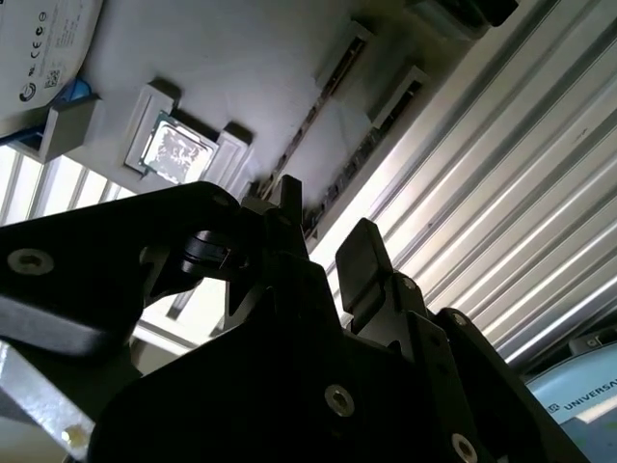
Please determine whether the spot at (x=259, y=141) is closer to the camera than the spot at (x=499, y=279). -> Yes.
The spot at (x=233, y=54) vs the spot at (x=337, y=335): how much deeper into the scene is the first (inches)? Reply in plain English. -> Close to 5.1 in.
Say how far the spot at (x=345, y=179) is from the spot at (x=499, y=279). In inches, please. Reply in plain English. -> I'd say 5.7 in.
